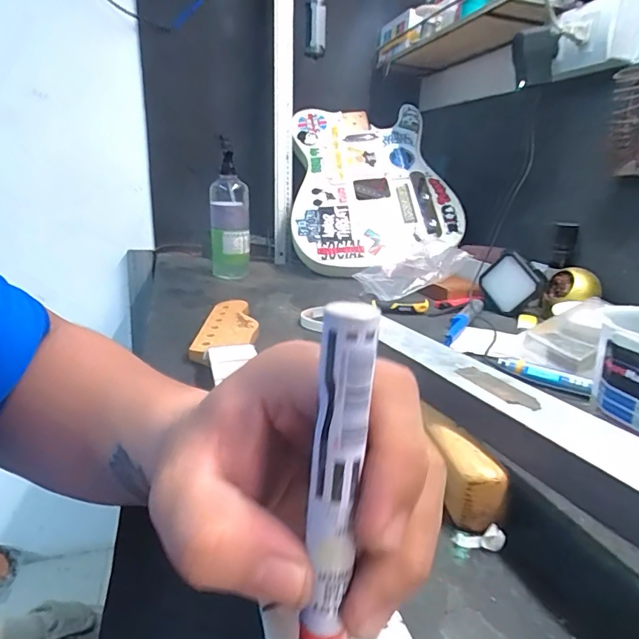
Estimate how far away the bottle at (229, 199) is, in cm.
79.1
